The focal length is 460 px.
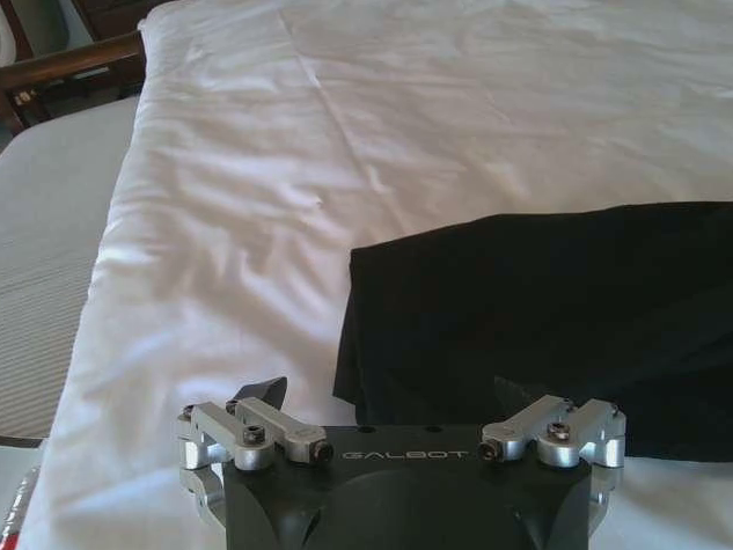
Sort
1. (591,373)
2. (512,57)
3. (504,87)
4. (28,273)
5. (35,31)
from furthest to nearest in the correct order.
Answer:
1. (35,31)
2. (28,273)
3. (512,57)
4. (504,87)
5. (591,373)

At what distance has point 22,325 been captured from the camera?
657 mm

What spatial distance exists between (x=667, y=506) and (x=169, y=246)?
1.372 feet

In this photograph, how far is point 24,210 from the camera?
0.933 meters

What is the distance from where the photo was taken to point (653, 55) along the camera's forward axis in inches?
22.64

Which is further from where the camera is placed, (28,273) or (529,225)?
(28,273)

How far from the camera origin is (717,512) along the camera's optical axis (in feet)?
0.650

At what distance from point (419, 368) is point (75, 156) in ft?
3.788

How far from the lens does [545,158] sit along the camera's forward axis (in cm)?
43.3

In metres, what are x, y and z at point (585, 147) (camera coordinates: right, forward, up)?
(0.209, 0.434, 0.121)

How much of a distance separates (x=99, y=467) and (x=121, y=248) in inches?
9.61

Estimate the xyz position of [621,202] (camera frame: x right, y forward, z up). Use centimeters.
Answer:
(20.7, 36.8, 5.9)

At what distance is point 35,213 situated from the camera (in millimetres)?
913

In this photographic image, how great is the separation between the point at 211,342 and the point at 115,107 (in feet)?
4.232

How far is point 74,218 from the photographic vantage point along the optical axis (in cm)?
87.1

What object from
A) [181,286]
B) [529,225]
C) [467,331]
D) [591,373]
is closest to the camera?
[591,373]

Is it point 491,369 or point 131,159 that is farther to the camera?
point 131,159

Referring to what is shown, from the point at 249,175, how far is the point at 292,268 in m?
0.185

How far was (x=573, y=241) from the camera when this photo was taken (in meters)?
0.322

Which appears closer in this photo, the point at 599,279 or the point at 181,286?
the point at 599,279

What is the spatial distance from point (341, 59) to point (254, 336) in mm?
545

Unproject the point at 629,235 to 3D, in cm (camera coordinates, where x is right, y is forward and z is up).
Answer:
(18.5, 31.9, 2.8)

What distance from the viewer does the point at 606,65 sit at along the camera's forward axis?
1.864 feet
